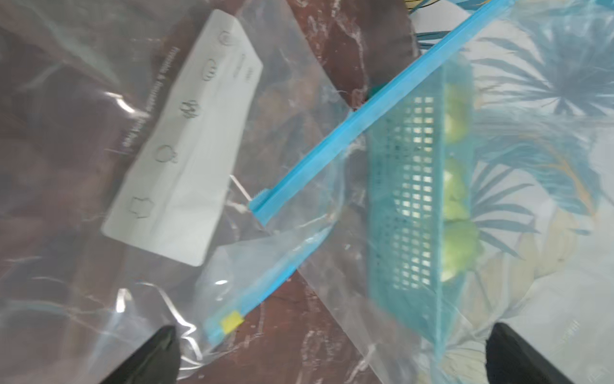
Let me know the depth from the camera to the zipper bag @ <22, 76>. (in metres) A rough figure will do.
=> 0.14 m
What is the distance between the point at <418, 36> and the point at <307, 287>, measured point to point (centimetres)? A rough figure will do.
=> 55 cm
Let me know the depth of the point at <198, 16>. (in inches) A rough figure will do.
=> 8 in
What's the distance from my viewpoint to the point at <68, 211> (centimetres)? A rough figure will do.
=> 16 cm
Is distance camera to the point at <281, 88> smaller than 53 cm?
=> yep
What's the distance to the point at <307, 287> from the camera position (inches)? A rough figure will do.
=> 13 in
